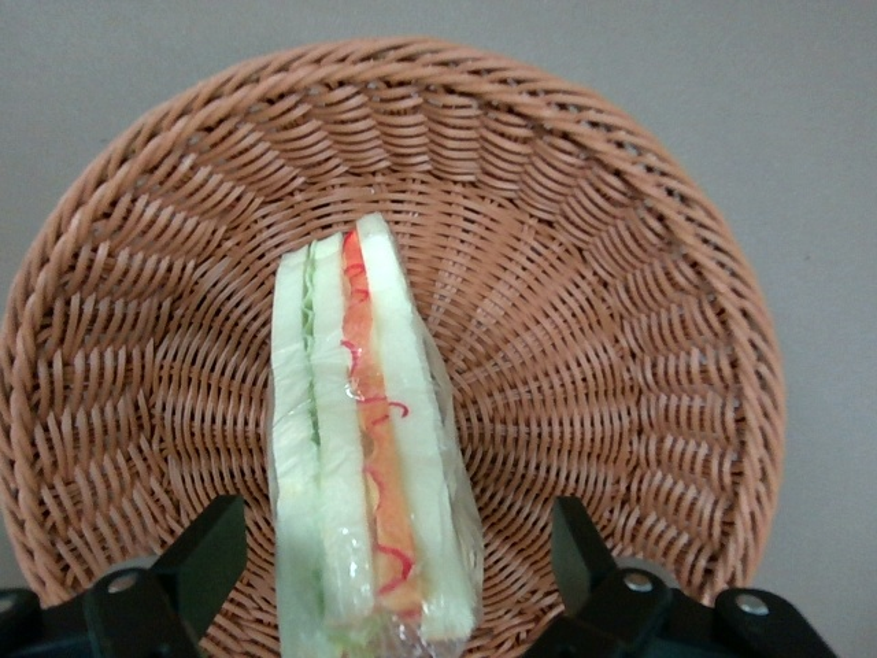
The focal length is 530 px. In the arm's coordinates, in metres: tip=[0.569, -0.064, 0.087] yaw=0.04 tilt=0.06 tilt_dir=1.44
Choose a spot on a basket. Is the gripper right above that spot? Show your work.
Basket: at (592, 305)
Spot straight below the gripper: (402, 506)
Offset right in the image ~ 0.079 m
Offset up in the image ~ 0.058 m
Image right, in the arm's axes = (cos(yaw), sin(yaw)) = (cos(0.04), sin(0.04)) = (0.999, 0.040)
Image up, in the arm's axes = (-sin(yaw), cos(yaw)) = (-0.040, 0.999)
Move = offset right * image right + offset up * image up = 0.079 * (0.999, 0.040) + 0.058 * (-0.040, 0.999) = (0.077, 0.061) m
New position = tip + move = (0.569, -0.064) + (0.077, 0.061) = (0.646, -0.003) m
Length of the move = sqrt(0.077**2 + 0.061**2) = 0.098 m
Lined up (within 0.02 m)? 0.098 >= 0.02, so no
